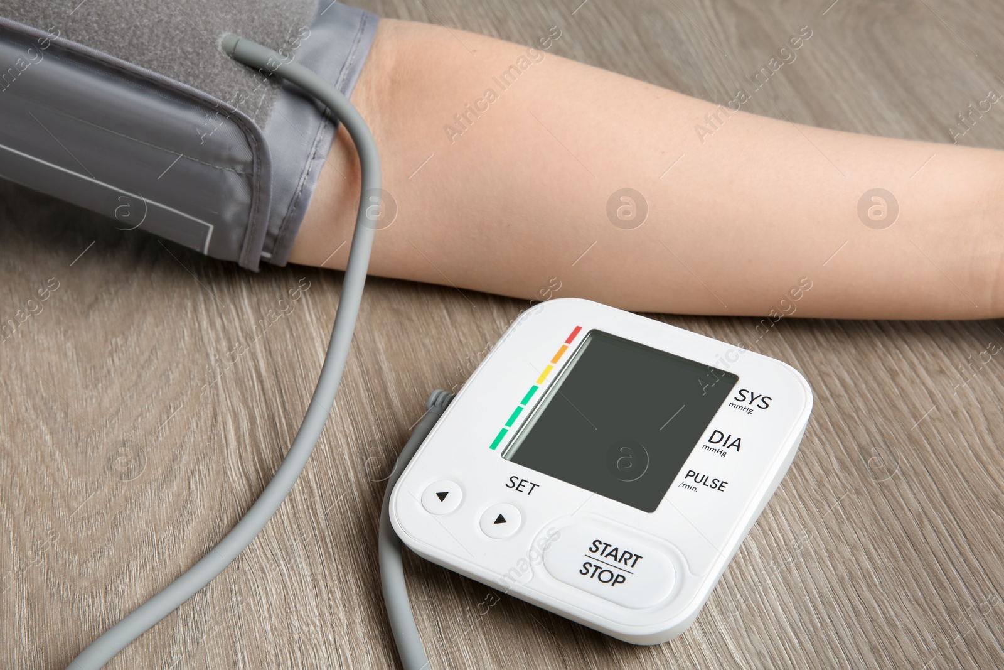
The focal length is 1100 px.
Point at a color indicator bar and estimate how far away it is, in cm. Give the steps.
Location: (534, 388)
Edges: (491, 448), (580, 326)
Apparent size = sqrt((580 - 491)^2 + (448 - 326)^2) = 151 px
Actual size: about 5.0 cm
Depth = focal length * actual size / apparent size = 1100 * 5.0 / 151 = 36.4 cm
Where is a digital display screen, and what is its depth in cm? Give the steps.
Location: (620, 419)
Edges: (508, 459), (737, 377)
Apparent size = sqrt((737 - 508)^2 + (459 - 377)^2) = 243 px
Actual size: about 8.1 cm
Depth = focal length * actual size / apparent size = 1100 * 8.1 / 243 = 36.7 cm
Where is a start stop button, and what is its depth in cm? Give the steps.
Location: (610, 566)
Edges: (550, 547), (672, 586)
Apparent size = sqrt((672 - 550)^2 + (586 - 547)^2) = 128 px
Actual size: about 3.9 cm
Depth = focal length * actual size / apparent size = 1100 * 3.9 / 128 = 33.5 cm
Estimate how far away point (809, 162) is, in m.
0.431
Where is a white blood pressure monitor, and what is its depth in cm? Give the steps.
Location: (603, 467)
Edges: (393, 522), (808, 413)
Apparent size = sqrt((808 - 393)^2 + (522 - 413)^2) = 429 px
Actual size: about 13.9 cm
Depth = focal length * actual size / apparent size = 1100 * 13.9 / 429 = 35.6 cm
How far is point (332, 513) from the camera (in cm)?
37.3
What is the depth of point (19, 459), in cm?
38.6
